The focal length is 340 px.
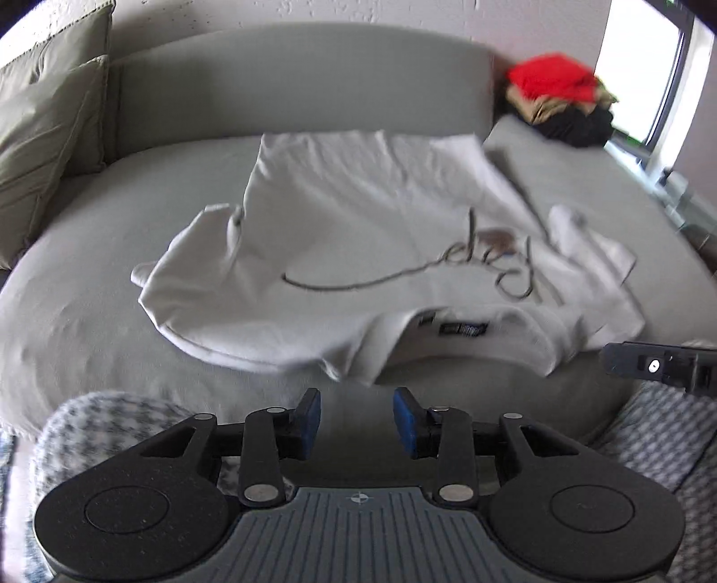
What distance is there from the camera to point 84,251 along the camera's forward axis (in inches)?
11.80

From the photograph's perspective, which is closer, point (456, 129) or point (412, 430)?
point (412, 430)

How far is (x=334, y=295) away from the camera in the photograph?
0.874ft

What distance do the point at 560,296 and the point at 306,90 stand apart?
1.895 feet

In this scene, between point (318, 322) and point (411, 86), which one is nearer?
point (318, 322)

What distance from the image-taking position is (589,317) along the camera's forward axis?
25.8 centimetres

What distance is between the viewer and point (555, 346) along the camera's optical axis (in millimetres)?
222

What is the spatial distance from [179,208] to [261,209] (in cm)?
11.5

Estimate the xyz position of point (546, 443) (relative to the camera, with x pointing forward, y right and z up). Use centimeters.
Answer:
(7.9, 5.1, -3.5)

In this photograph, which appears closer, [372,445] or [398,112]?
[372,445]

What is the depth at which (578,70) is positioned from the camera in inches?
16.73

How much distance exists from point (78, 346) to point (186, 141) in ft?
1.77

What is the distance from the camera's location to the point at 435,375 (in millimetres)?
216

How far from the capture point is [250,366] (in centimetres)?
20.4

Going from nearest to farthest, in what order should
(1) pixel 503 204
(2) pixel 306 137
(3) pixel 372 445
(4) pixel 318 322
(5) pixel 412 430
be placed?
(5) pixel 412 430 < (3) pixel 372 445 < (4) pixel 318 322 < (1) pixel 503 204 < (2) pixel 306 137

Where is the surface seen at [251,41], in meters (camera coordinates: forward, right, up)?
(0.477, -0.225, 0.557)

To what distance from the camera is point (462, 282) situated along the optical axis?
11.31 inches

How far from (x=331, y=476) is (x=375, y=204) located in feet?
1.02

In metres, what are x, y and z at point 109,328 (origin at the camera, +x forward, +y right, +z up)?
(0.222, -0.212, -0.009)

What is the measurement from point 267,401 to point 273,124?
577 millimetres

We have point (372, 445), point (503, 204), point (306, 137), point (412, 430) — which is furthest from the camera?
point (306, 137)

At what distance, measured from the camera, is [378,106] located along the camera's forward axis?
0.56 m

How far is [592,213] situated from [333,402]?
1.393 feet
